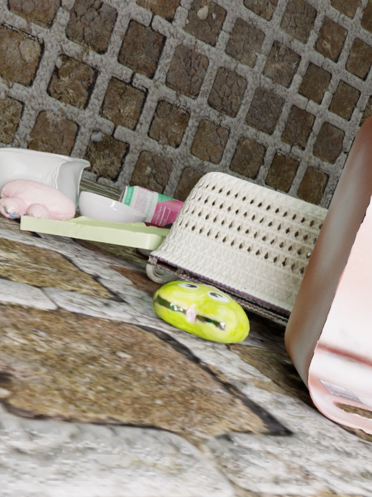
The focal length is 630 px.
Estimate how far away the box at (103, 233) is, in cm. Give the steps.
Opposite edges: (21, 217), (163, 240)
True size: about 18.2 cm
Size in the image = sqrt((163 - 21)^2 + (240 - 217)^2) = 144 px
Depth = focal length * true size / size in the image = 630 * 18.2 / 144 = 79.6 cm
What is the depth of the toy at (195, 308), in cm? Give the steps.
Opposite edges: (155, 291), (249, 329)
True size: about 9.3 cm
Size in the image = sqrt((249 - 155)^2 + (329 - 291)^2) = 101 px
Depth = focal length * true size / size in the image = 630 * 9.3 / 101 = 58.0 cm
